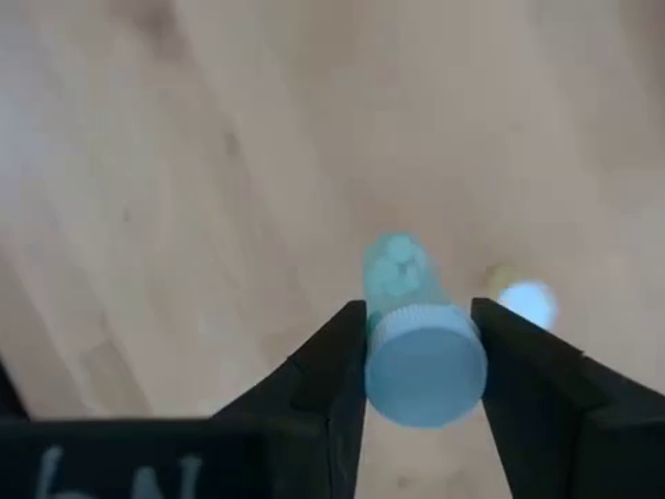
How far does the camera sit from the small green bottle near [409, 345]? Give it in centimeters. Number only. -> 8.5
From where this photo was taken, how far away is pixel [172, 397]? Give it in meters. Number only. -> 0.322
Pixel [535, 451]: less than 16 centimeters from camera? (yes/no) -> Yes.
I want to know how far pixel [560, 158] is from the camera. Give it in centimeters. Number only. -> 24.8
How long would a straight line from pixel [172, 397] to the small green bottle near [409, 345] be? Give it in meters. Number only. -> 0.280
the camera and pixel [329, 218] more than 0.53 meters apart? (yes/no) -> No.
